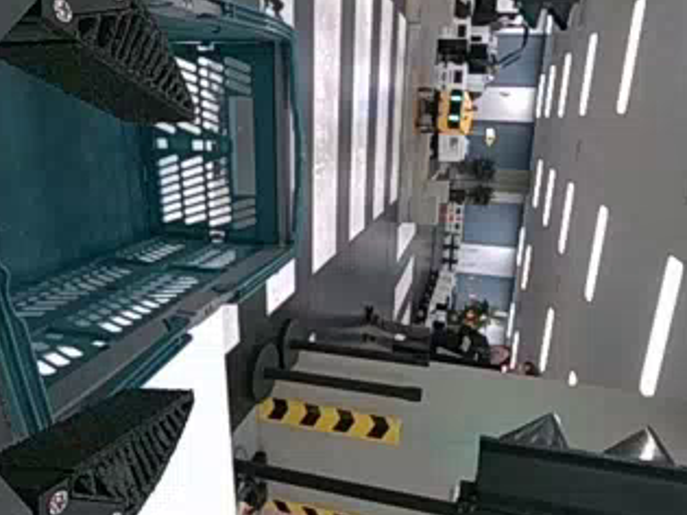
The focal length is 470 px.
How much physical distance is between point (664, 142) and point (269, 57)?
15.975 ft

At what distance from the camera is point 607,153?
5.958 metres

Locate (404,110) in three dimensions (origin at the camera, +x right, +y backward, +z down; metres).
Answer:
(0.808, -6.159, -1.935)

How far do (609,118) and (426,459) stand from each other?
556.0 cm

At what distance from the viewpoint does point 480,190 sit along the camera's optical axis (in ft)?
40.321

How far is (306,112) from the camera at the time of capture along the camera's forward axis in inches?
114.34

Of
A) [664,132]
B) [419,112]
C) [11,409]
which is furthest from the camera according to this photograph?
[419,112]

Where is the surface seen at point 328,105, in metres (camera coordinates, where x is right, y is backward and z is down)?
(-0.101, -3.275, -1.051)

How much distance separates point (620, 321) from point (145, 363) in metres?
5.459

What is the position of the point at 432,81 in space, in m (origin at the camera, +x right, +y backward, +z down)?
(1.600, -8.316, -3.132)

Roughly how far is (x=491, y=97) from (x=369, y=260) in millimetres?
8700

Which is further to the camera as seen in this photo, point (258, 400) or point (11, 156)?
point (258, 400)

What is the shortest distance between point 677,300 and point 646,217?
114.5 cm

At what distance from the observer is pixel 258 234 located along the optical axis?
0.450 meters

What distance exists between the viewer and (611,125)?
5869mm

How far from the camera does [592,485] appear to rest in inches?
60.53

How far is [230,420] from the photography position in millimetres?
2370

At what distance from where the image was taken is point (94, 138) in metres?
0.408

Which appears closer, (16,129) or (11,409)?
(11,409)

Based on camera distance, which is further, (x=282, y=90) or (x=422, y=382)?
(x=422, y=382)

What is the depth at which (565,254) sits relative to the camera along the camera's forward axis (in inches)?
304.59

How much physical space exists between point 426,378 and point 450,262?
10.236 metres

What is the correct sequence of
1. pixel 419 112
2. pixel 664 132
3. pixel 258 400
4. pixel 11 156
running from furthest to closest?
pixel 419 112, pixel 664 132, pixel 258 400, pixel 11 156
